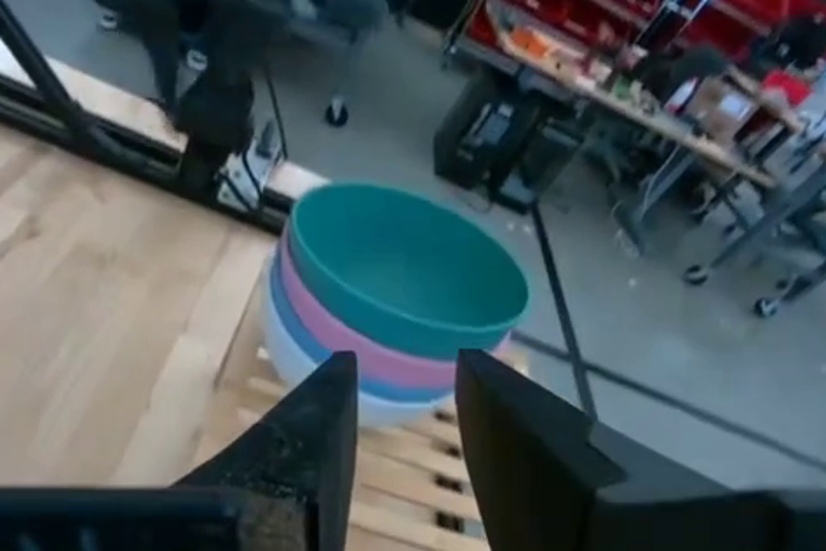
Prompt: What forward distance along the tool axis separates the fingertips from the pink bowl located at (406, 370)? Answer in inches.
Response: Around 6.5 inches.

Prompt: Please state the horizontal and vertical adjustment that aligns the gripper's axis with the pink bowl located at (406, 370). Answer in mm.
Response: 20 millimetres to the right, 96 millimetres down.

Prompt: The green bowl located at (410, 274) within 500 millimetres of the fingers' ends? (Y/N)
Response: Y.

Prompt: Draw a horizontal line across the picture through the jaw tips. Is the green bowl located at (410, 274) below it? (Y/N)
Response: N.

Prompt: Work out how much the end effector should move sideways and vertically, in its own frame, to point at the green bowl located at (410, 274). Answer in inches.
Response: 1.2 inches to the right, 3.2 inches down.

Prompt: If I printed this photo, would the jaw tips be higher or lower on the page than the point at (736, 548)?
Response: Higher.

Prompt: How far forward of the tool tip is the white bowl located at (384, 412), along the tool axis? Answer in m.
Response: Around 0.169 metres.

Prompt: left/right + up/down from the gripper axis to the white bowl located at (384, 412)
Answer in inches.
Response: 0.3 inches to the right, 4.9 inches down.

